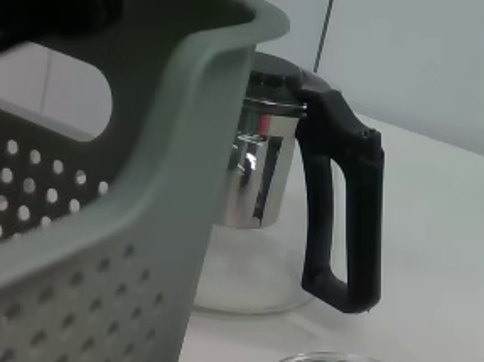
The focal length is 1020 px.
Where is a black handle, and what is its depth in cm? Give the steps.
Location: (331, 132)
Opposite edges: (338, 93), (346, 311)
Size in the image = sqrt((346 - 338)^2 + (311 - 93)^2) = 218 px
True size ≈ 10.7 cm
Distance = focal length * true size / size in the image = 1020 * 10.7 / 218 = 50.1 cm
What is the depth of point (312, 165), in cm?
50.3
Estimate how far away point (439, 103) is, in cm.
90.8
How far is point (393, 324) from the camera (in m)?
0.55
